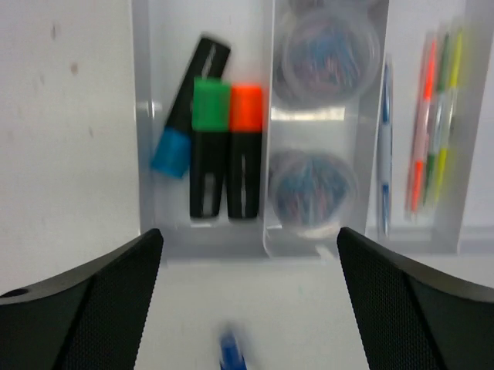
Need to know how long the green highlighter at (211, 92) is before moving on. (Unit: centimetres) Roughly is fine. 10
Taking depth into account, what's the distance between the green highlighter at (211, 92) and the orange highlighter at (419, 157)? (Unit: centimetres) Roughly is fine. 18
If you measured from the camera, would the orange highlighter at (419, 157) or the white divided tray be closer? white divided tray
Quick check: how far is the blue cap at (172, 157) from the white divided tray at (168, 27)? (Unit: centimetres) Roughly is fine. 9
